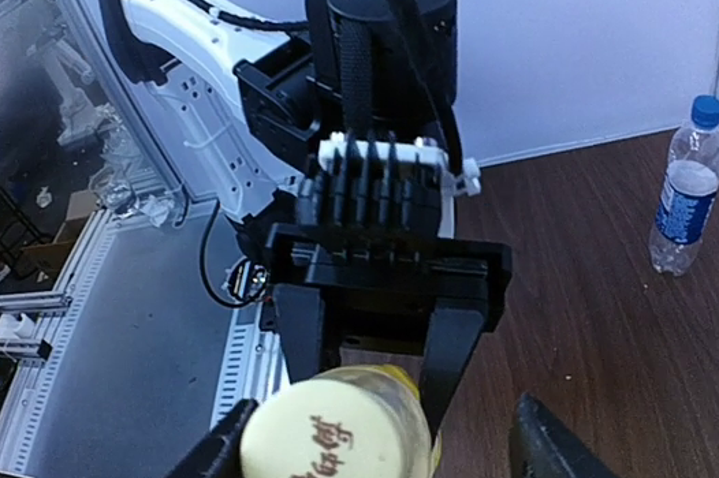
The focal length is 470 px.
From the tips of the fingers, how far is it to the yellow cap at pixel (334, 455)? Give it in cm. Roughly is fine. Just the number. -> 3
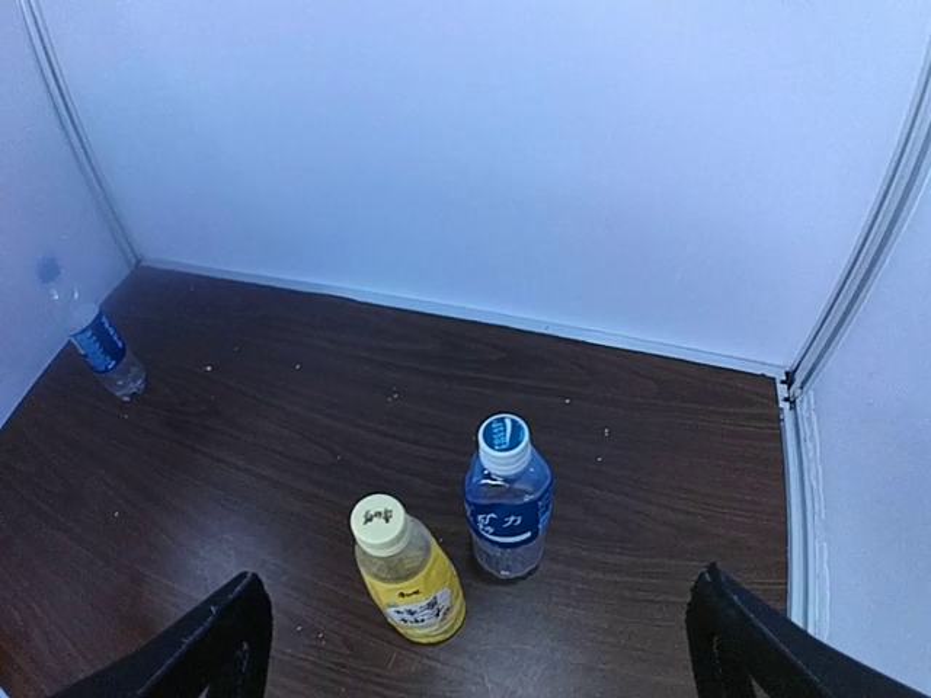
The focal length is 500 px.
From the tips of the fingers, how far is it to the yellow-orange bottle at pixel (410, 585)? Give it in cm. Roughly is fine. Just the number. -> 20
